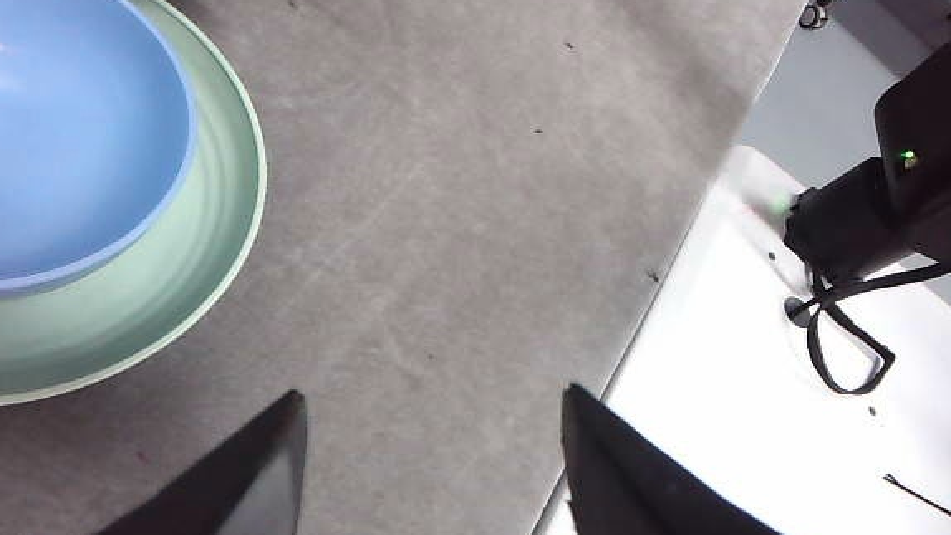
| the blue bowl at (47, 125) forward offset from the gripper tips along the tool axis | 0.19 m. |
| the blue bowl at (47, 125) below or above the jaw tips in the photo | Above. |
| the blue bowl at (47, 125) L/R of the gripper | Left. |
